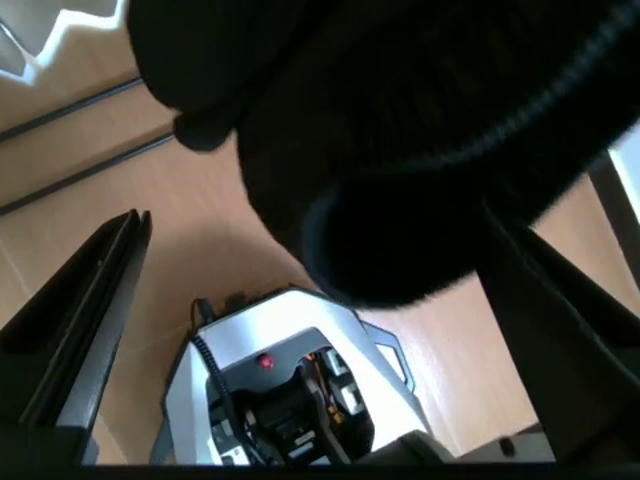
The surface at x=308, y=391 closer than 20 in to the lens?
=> Nope
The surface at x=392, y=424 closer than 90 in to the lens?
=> Yep
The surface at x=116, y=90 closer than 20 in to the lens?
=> Nope
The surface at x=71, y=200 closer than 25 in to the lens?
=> Nope
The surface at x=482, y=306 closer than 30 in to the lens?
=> Nope
